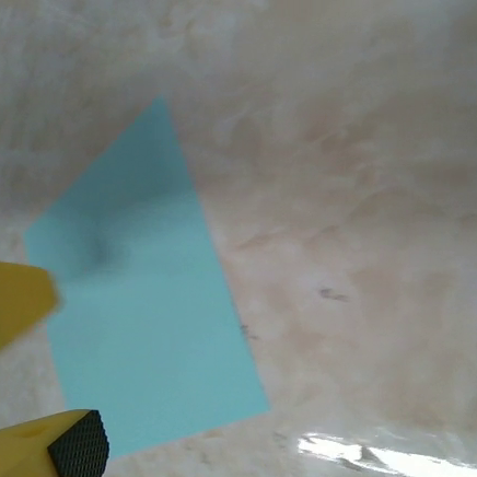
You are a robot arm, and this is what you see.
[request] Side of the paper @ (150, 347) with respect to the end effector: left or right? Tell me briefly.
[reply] For alignment with the paper @ (150, 347), the direction of travel is left.
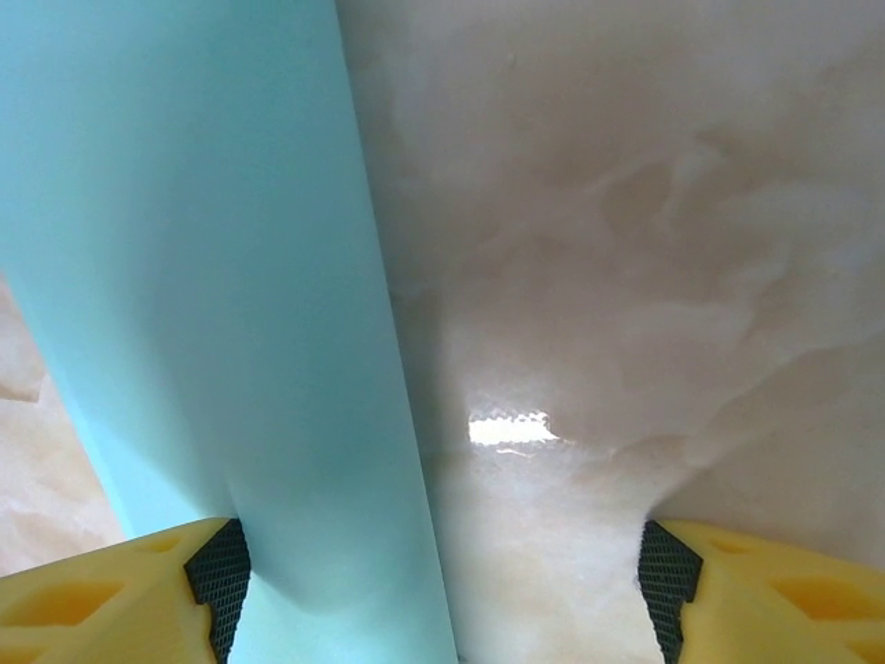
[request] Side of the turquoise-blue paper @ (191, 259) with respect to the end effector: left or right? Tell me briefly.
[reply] For alignment with the turquoise-blue paper @ (191, 259), the direction of travel is left.
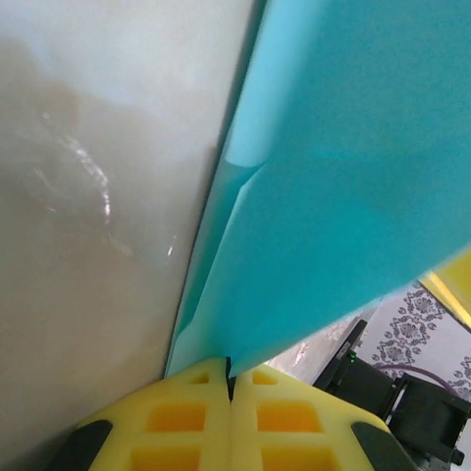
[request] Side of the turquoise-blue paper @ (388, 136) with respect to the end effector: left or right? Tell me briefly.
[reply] For alignment with the turquoise-blue paper @ (388, 136), the direction of travel is right.
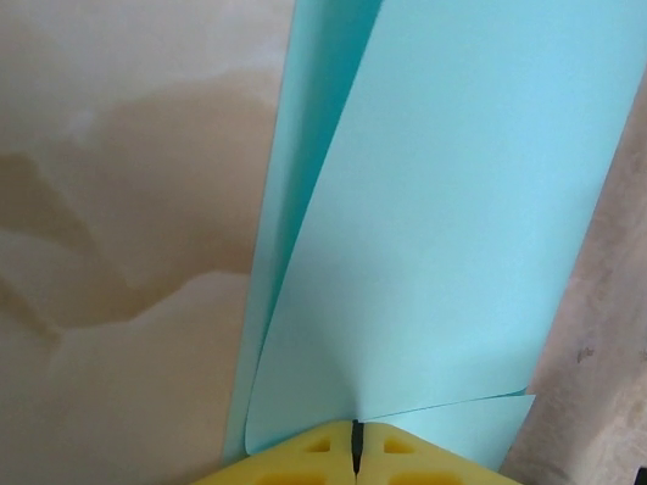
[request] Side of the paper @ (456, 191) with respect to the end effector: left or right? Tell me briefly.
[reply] For alignment with the paper @ (456, 191), the direction of travel is right.
